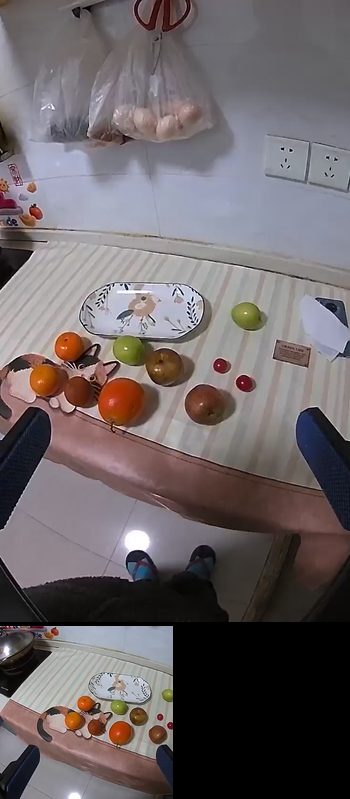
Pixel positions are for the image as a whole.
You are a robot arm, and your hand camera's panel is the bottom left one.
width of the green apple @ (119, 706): 0.07 metres.
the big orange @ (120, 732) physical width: 0.08 metres.
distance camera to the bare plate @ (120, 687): 0.63 metres.
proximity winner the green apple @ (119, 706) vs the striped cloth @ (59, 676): The green apple.
